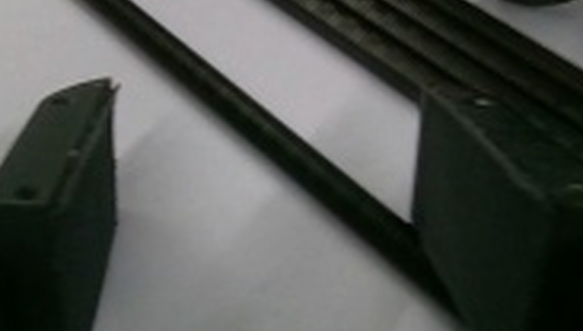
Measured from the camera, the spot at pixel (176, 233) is 10.8 centimetres away.
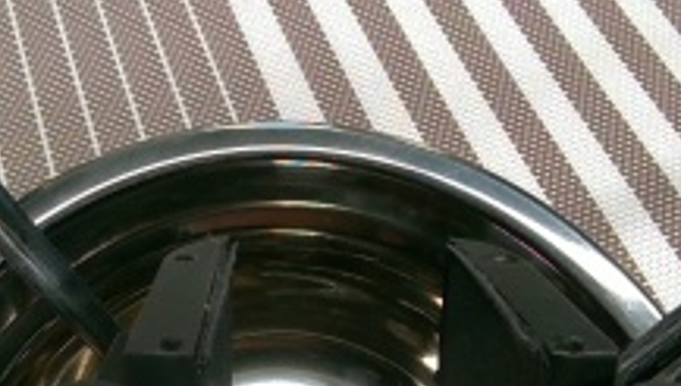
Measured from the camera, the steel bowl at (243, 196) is 12.6 centimetres away.
